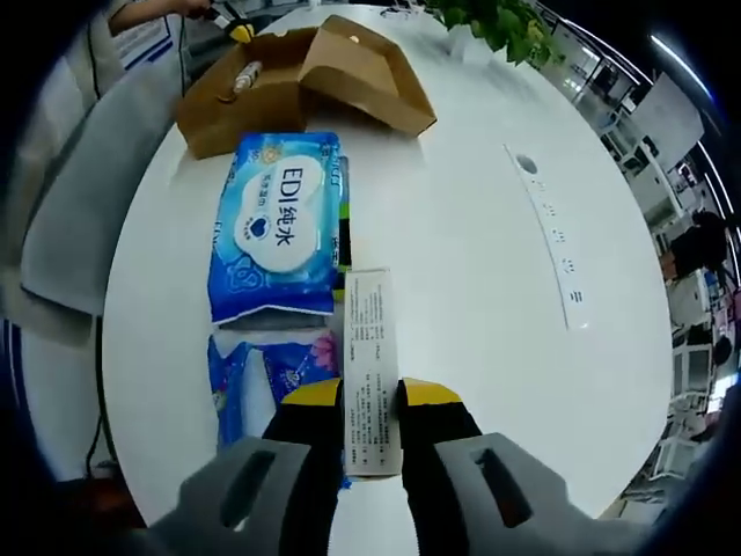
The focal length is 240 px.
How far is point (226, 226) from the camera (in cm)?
18.1
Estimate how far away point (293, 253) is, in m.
0.175
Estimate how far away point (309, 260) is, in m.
0.174
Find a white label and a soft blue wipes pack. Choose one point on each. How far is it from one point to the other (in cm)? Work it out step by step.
White label: at (372, 371), depth ~ 11.7 cm
Soft blue wipes pack: at (276, 231), depth ~ 17.9 cm
Difference in the image plane ~ 11.2 cm
Depth difference = 17.9 - 11.7 = 6.2 cm
Total distance = sqrt(difference in the image plane**2 + depth difference**2) = sqrt(11.2**2 + 6.2**2) = 12.8 cm
